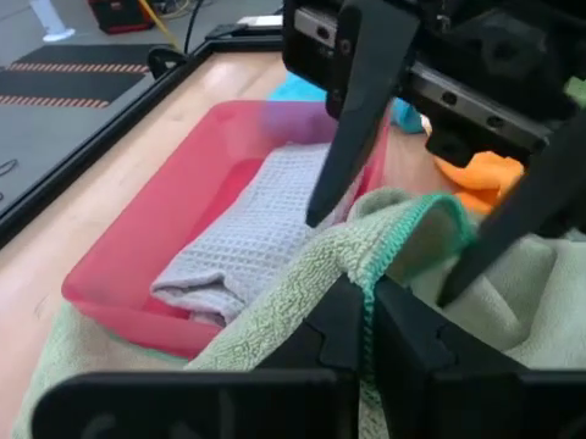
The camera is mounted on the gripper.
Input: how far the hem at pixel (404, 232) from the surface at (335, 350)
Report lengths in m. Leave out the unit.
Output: 0.054
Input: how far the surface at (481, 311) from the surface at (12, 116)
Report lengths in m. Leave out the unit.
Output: 3.280
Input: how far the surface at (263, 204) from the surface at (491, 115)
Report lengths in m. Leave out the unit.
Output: 0.236
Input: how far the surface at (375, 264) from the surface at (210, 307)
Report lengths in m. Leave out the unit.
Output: 0.198
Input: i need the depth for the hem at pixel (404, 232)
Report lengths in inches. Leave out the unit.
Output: 4.2
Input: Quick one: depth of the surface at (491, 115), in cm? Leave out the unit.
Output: 14.5
